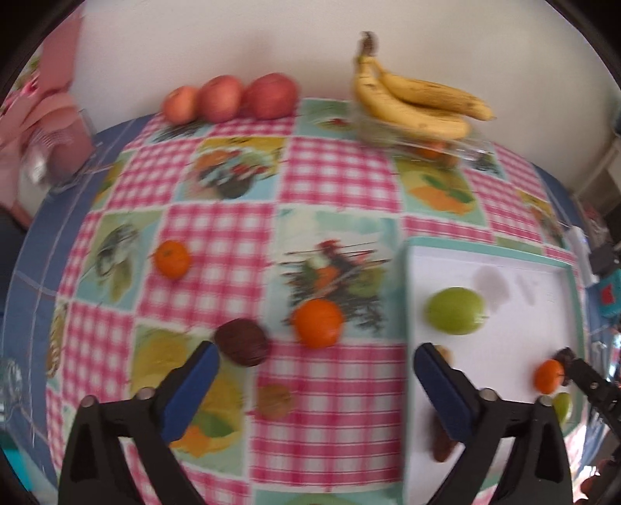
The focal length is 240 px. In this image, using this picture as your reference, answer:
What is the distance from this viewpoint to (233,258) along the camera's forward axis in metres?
0.20

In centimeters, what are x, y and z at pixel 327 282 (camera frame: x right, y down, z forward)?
(1.1, 0.8, 19.8)

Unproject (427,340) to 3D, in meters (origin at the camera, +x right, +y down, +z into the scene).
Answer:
(0.094, 0.056, 0.177)

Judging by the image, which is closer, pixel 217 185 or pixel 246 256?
pixel 246 256

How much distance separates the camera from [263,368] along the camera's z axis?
0.553ft

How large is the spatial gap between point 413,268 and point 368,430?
0.469 ft

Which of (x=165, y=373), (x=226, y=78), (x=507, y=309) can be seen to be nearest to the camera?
(x=165, y=373)

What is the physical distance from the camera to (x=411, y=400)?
13.7 cm

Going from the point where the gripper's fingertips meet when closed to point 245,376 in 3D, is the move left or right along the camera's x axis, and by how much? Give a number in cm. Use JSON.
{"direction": "left", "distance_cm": 5.3}

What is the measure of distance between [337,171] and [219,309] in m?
0.18

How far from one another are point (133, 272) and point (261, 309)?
0.471 feet

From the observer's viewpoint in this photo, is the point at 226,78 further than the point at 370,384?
Yes

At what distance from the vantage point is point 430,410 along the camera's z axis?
0.507 ft

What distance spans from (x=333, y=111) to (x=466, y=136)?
0.659 feet

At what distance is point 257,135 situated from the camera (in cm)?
27.2

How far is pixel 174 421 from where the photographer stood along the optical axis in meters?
0.06

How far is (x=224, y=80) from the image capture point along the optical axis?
0.24 metres

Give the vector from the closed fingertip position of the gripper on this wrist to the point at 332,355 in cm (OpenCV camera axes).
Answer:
(1.4, 2.8, 4.5)

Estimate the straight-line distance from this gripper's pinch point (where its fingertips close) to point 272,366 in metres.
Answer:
0.06

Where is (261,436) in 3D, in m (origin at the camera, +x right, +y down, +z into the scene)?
(-0.040, 0.123, 0.147)

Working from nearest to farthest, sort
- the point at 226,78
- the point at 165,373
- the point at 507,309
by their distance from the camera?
the point at 165,373 < the point at 507,309 < the point at 226,78

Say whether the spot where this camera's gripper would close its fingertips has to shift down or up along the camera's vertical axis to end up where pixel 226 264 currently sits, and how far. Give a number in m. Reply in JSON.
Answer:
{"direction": "up", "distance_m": 0.042}

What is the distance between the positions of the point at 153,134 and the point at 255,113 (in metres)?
0.18

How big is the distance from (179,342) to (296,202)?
16.6 centimetres

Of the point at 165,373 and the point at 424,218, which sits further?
the point at 424,218

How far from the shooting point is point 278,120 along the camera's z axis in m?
0.29

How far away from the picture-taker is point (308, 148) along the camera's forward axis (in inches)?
10.15
